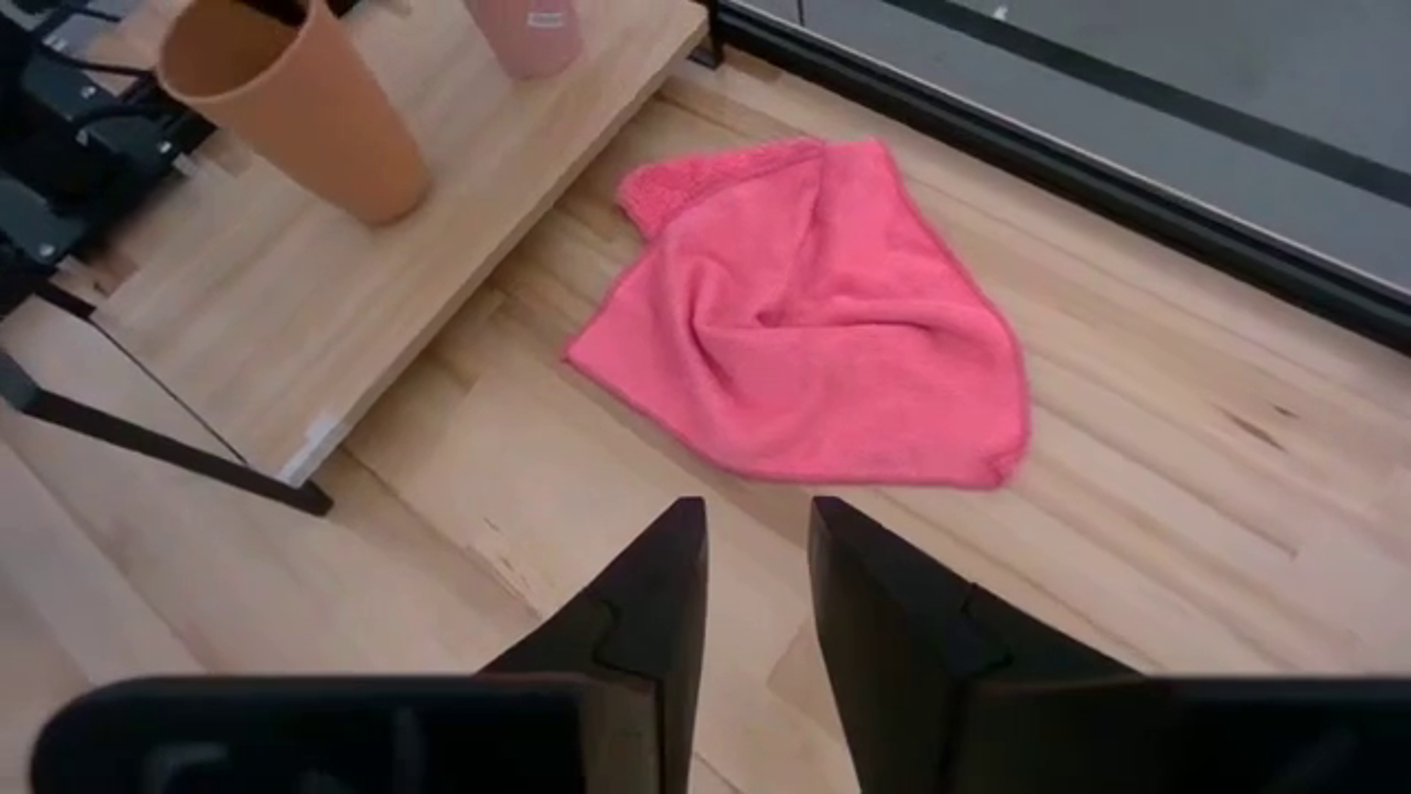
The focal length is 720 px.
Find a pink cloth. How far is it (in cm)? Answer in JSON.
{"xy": [796, 331], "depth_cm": 40.4}
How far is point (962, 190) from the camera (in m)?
0.456
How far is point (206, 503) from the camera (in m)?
0.439
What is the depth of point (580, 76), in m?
0.474
